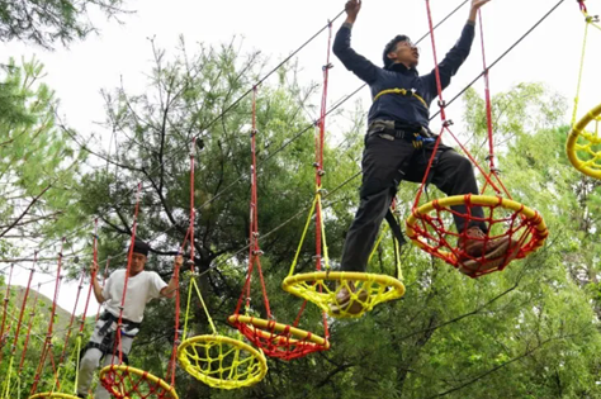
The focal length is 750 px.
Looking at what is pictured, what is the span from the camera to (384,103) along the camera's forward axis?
371 cm

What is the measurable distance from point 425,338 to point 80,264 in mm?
4365

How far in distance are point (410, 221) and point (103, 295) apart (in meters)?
3.13

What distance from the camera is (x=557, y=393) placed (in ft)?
30.0

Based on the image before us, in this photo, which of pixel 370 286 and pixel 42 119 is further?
pixel 42 119

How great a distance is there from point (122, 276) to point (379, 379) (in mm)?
3540

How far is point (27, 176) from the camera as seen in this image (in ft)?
45.3

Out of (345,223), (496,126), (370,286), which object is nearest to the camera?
(370,286)

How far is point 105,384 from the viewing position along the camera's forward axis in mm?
4494

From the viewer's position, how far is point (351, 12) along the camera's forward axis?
3.99 m

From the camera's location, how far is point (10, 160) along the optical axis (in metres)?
13.8

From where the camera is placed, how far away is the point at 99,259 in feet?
29.6

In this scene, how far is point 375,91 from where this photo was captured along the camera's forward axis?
12.7 feet

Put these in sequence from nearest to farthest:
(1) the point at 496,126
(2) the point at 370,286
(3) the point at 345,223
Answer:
(2) the point at 370,286 → (3) the point at 345,223 → (1) the point at 496,126

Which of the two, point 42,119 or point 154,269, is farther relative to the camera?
point 42,119

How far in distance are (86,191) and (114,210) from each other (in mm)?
403

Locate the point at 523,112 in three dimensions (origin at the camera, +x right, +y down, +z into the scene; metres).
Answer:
(3.73, -1.47, 12.48)

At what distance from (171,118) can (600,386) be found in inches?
249

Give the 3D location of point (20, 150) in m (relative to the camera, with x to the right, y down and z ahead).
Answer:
(-5.16, -0.92, 13.83)

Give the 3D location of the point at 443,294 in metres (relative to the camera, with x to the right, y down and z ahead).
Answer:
(1.58, 1.05, 8.31)

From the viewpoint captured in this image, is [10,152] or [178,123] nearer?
[178,123]

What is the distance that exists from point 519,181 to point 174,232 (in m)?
5.60

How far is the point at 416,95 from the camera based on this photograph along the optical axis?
12.3 ft
